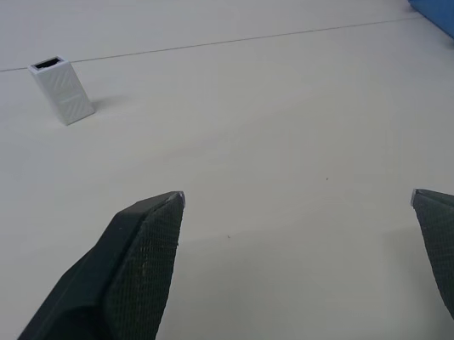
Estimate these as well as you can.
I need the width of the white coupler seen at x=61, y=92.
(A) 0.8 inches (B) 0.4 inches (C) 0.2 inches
(A) 0.8 inches
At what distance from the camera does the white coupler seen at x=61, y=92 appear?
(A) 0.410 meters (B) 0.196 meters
(B) 0.196 meters
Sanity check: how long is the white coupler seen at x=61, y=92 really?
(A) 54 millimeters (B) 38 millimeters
(B) 38 millimeters
